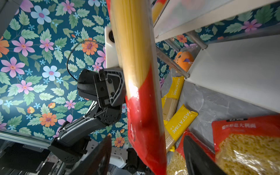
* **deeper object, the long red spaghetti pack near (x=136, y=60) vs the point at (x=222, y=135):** The point at (x=222, y=135).
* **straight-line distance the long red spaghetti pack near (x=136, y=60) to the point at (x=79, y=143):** 46.5 cm.
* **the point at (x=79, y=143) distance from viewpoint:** 38.7 cm.
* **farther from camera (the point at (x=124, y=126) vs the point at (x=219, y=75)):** The point at (x=124, y=126).
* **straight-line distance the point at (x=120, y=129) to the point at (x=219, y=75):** 75.8 cm.
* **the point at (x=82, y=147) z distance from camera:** 39.2 cm.
